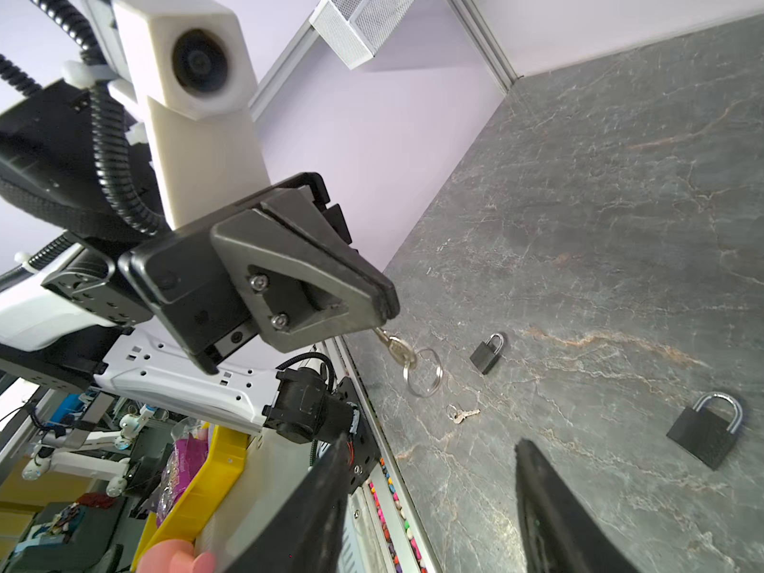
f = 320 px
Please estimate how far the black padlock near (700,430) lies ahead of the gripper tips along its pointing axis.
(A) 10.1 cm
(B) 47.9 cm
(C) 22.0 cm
(A) 10.1 cm
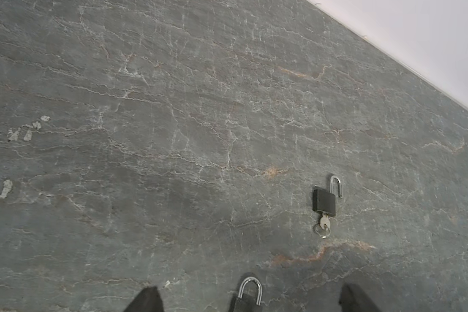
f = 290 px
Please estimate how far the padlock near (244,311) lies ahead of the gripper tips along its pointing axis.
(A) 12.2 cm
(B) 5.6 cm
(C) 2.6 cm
(A) 12.2 cm
